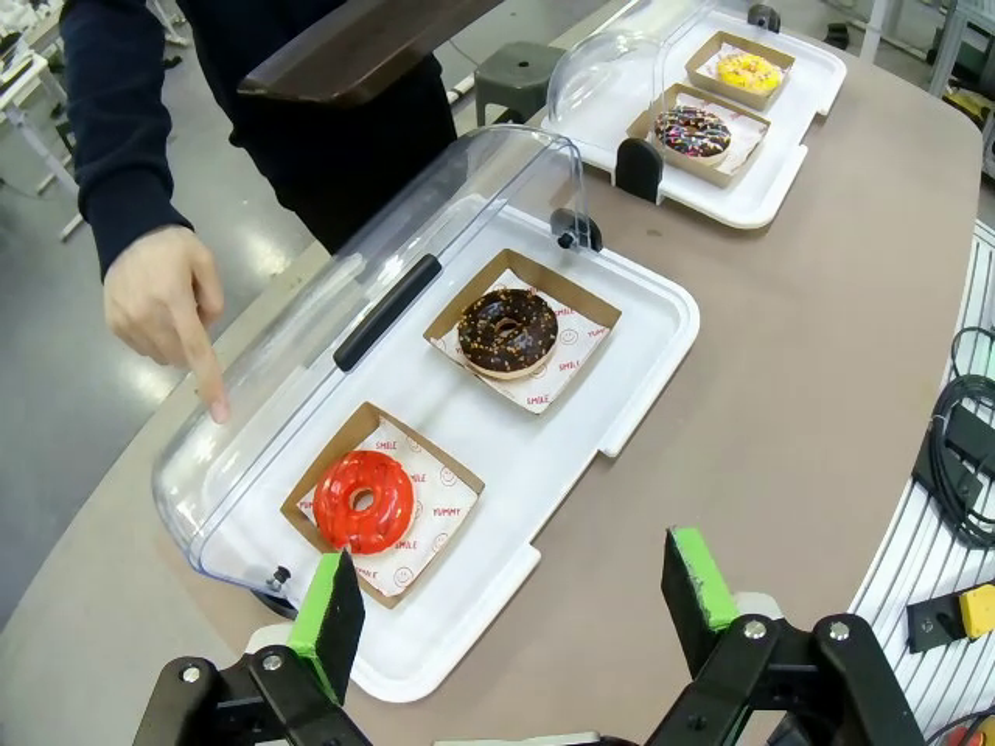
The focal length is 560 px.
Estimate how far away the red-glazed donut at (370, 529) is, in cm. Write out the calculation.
Real span ≈ 8.9 cm
Edge pixels: (364, 451), (364, 554)
Apparent span = 554 − 451 = 103 px
Distance = focal length × real span ÷ apparent span = 560 × 8.9 ÷ 103 = 48.4 cm
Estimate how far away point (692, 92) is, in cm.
64.4
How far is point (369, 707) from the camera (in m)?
0.417
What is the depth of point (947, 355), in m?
0.464
